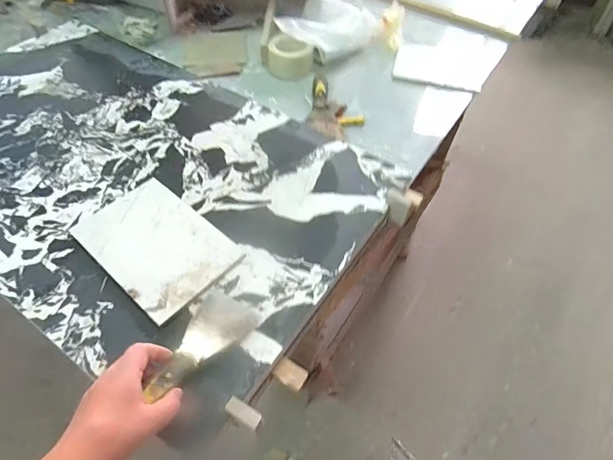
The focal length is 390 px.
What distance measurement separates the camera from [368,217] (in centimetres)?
61.8

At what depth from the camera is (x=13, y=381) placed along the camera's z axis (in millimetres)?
1990

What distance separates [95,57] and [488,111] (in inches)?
85.58

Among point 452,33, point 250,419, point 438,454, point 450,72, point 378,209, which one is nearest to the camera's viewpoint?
point 250,419

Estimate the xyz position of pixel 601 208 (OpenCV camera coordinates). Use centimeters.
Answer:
(128.8, -9.4, 170.4)

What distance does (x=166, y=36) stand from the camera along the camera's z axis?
3.309 feet

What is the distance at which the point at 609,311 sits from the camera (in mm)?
1448

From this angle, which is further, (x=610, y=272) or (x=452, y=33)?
(x=610, y=272)

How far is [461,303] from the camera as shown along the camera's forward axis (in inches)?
57.49

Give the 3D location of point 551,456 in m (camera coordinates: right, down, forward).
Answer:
(0.728, 0.674, 1.160)

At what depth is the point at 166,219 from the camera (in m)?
0.60

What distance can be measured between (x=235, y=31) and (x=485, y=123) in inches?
70.93

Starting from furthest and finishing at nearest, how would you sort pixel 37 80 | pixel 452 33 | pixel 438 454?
pixel 438 454 > pixel 452 33 > pixel 37 80

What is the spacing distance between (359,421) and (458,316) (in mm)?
527

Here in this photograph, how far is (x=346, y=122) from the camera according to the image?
2.639ft

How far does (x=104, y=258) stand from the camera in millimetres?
562

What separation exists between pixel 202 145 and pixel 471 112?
210.4cm

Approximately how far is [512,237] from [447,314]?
0.45 metres

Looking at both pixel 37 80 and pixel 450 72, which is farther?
pixel 450 72

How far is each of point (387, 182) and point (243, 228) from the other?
0.831 feet

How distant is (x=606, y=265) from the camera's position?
154.3 centimetres

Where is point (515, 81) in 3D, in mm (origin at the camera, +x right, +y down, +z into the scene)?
(1282, -909, 2394)

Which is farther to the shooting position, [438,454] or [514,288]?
[514,288]
